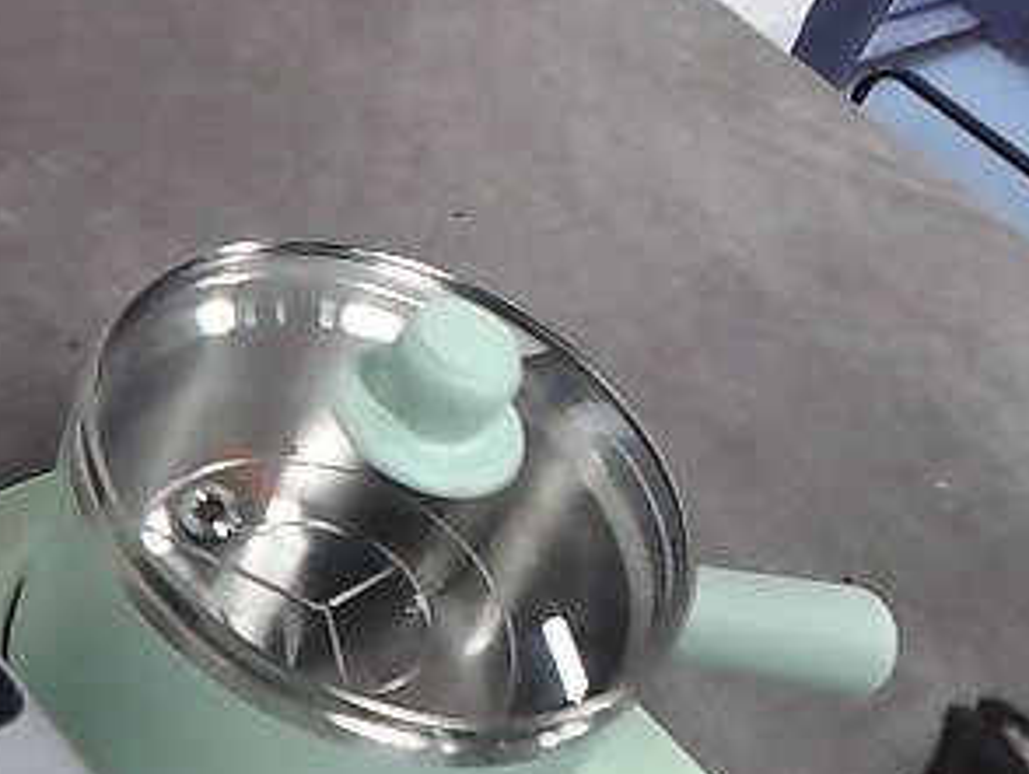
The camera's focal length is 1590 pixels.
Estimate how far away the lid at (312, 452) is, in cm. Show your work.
Physical span ≈ 15.3 cm
Endpoints: (120, 315), (633, 681)
Apparent span = √((633 − 120)² + (681 − 315)²) = 630 px
Distance = focal length × physical span / apparent span = 1590 × 15.3 / 630 = 38.6 cm
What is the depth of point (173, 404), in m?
0.403
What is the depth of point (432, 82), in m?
0.827
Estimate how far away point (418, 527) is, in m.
0.400
